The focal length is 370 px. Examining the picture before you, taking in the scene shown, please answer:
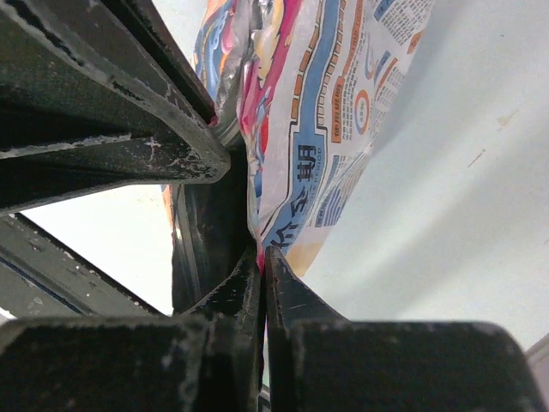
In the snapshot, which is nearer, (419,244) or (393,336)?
(393,336)

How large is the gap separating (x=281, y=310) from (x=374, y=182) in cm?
35.8

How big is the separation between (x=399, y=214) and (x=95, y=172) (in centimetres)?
38.7

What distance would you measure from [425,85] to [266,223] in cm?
32.3

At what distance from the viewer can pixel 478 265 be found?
45.3 centimetres

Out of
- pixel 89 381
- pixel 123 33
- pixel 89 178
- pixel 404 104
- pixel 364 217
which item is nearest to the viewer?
pixel 89 381

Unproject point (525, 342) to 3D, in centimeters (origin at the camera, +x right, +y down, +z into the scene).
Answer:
(33.1, 17.9, 49.1)

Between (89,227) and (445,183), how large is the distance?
41.5 centimetres

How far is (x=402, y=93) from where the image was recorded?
39.0 cm

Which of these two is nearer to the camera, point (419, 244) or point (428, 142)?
point (428, 142)

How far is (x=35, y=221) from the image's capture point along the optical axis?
16.76 inches

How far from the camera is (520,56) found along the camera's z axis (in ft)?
1.25

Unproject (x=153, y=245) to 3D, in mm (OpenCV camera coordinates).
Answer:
(-144, 48, 438)

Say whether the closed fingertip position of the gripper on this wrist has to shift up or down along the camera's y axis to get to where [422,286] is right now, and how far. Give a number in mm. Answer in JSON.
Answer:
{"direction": "down", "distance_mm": 81}

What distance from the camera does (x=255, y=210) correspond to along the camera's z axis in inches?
5.28

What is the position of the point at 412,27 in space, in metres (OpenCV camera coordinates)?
(0.095, -0.123, 0.257)

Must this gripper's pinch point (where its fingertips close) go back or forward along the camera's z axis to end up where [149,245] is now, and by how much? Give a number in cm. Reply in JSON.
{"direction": "forward", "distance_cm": 28.9}

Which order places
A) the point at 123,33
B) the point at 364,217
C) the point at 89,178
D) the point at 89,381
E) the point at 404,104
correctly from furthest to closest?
the point at 364,217 > the point at 404,104 > the point at 89,178 > the point at 123,33 > the point at 89,381

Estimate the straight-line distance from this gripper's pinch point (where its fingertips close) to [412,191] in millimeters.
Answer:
319

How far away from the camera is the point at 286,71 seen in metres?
0.14

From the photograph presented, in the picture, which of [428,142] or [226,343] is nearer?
[226,343]

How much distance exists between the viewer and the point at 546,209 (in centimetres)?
43.1

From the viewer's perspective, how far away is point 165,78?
0.09 meters

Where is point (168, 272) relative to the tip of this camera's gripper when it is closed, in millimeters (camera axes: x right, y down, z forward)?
(-125, 63, 300)

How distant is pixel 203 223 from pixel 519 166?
413mm

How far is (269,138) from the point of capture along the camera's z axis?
0.14m

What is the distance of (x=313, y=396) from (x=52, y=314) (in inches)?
20.80
